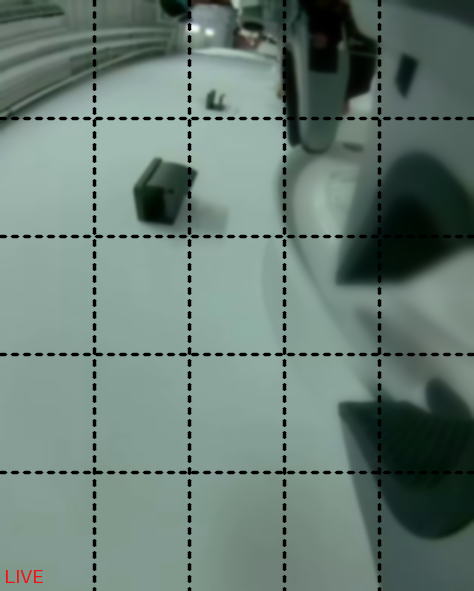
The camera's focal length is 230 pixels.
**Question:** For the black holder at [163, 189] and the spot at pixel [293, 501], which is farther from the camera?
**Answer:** the black holder at [163, 189]

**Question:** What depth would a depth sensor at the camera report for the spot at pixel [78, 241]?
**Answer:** ~0.533 m

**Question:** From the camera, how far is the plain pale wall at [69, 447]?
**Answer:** ~0.288 m

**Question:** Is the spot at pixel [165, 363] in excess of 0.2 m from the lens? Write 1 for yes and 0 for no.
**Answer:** 1

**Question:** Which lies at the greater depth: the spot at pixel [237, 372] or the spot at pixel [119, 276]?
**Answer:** the spot at pixel [119, 276]

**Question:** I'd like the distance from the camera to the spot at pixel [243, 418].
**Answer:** ~0.383 m

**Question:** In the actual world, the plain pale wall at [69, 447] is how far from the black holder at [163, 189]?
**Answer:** ~0.594 m

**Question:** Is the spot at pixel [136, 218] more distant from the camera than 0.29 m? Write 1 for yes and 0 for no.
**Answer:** 1

